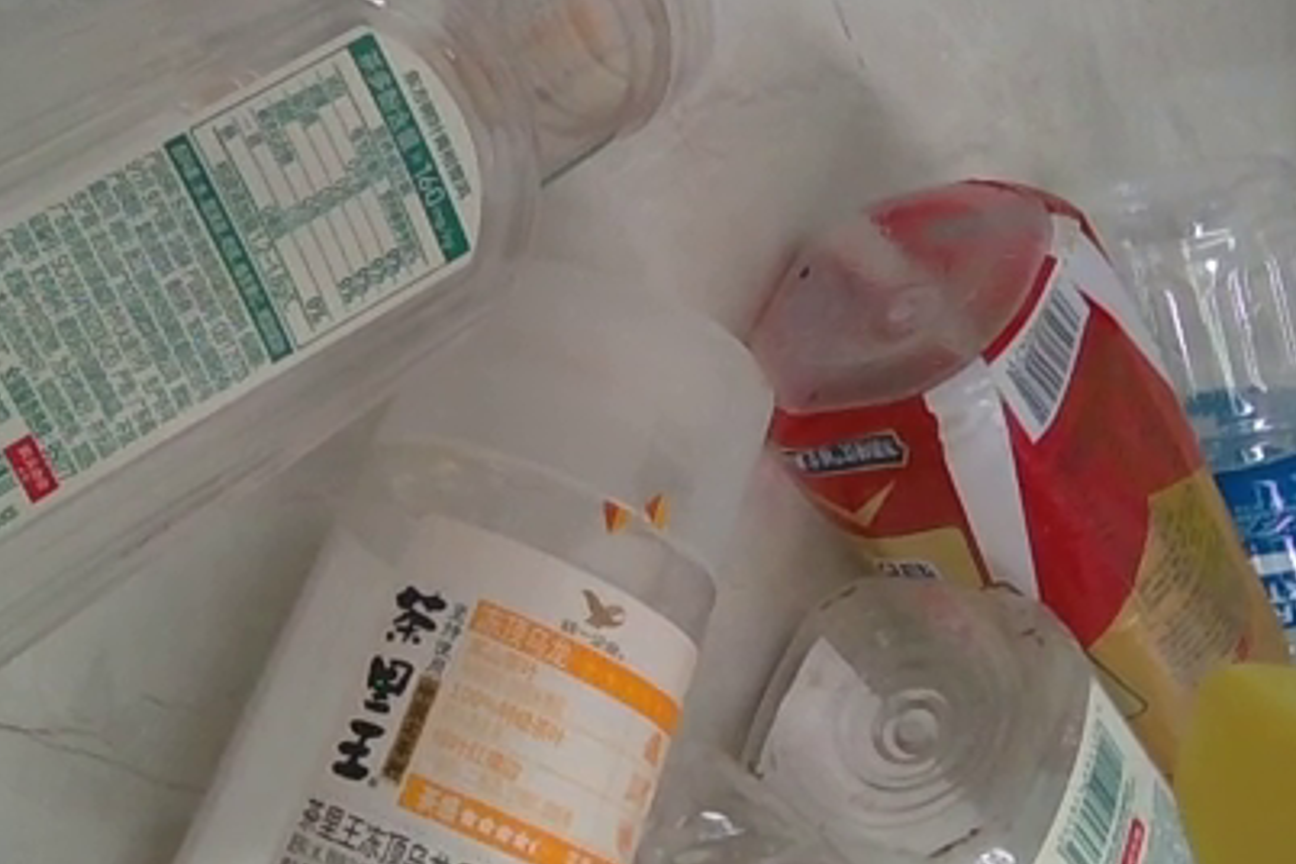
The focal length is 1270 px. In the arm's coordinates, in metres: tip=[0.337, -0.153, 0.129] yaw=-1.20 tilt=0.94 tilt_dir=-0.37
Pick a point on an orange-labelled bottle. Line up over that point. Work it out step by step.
Orange-labelled bottle: at (475, 720)
Where the gripper would land: (12, 627)
Offset right in the picture ≈ 0.038 m
Offset up in the picture ≈ -0.009 m
Picture right, in the arm's axes = (cos(yaw), sin(yaw)) = (cos(-1.20), sin(-1.20)) = (0.362, -0.932)
Picture up, in the arm's axes = (-sin(yaw), cos(yaw)) = (0.932, 0.362)
Move = offset right × picture right + offset up × picture up = 0.038 × (0.362, -0.932) + (-0.009) × (0.932, 0.362) = (0.005, -0.039) m
Target = tip + move = (0.337, -0.153) + (0.005, -0.039) = (0.342, -0.192) m
Distance to move = √(0.005² + (-0.039)²) = 0.039 m
Lined up before the move (within 0.02 m)? 0.039 ≥ 0.02, so no
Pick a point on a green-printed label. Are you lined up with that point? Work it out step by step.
Green-printed label: at (137, 317)
Where the gripper would land: (12, 627)
Offset right in the picture ≈ -0.011 m, ignoring height (the point only appears right of the landing spot because of the viewpoint)
Offset up in the picture ≈ 0.035 m
Picture right, in the arm's axes = (cos(yaw), sin(yaw)) = (cos(-1.20), sin(-1.20)) = (0.362, -0.932)
Picture up, in the arm's axes = (-sin(yaw), cos(yaw)) = (0.932, 0.362)
Move = offset right × picture right + offset up × picture up = -0.011 × (0.362, -0.932) + 0.035 × (0.932, 0.362) = (0.029, 0.023) m
Target = tip + move = (0.337, -0.153) + (0.029, 0.023) = (0.366, -0.130) m
Distance to move = √(0.029² + 0.023²) = 0.037 m
Lined up (within 0.02 m)? 0.037 ≥ 0.02, so no
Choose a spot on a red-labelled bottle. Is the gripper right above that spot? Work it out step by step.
Red-labelled bottle: at (991, 414)
Where the gripper would land: (12, 627)
Offset right in the picture ≈ 0.145 m
Offset up in the picture ≈ 0.031 m
Picture right, in the arm's axes = (cos(yaw), sin(yaw)) = (cos(-1.20), sin(-1.20)) = (0.362, -0.932)
Picture up, in the arm's axes = (-sin(yaw), cos(yaw)) = (0.932, 0.362)
Move = offset right × picture right + offset up × picture up = 0.145 × (0.362, -0.932) + 0.031 × (0.932, 0.362) = (0.081, -0.124) m
Target = tip + move = (0.337, -0.153) + (0.081, -0.124) = (0.418, -0.277) m
Distance to move = √(0.081² + (-0.124)²) = 0.148 m
Lined up (within 0.02 m)? 0.148 ≥ 0.02, so no
